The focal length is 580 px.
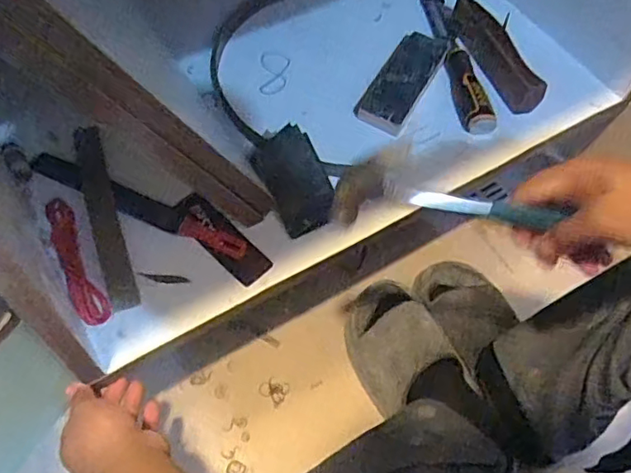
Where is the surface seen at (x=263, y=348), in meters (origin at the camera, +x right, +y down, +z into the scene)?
(-0.068, 0.147, 0.764)

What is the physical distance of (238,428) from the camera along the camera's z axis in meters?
0.708

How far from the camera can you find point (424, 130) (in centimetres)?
75.4

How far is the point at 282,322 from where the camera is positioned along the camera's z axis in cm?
78.3

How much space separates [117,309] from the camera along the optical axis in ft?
1.963

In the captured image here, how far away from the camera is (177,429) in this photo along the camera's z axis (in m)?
0.700

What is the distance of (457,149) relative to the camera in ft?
2.412

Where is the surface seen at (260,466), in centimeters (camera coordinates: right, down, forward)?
(-6.5, 27.2, 68.7)

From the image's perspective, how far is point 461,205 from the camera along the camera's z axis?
0.445m

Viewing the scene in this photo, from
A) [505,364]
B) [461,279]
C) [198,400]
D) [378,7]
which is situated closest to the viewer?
[505,364]

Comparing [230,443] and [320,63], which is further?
[320,63]

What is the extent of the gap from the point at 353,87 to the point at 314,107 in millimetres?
67

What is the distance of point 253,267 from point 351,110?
0.922 feet

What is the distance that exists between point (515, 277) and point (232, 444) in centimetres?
43.1

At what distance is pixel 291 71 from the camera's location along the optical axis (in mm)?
796

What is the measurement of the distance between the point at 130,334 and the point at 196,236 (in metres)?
0.128

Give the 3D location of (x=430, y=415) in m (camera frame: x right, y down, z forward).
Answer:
(0.118, 0.184, 0.597)

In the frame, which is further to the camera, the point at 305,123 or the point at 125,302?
the point at 305,123

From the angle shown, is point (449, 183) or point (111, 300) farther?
point (449, 183)

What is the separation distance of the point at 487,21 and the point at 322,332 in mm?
495

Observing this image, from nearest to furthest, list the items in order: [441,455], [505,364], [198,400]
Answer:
[441,455], [505,364], [198,400]

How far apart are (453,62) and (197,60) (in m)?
0.350

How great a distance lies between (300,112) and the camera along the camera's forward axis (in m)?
0.780
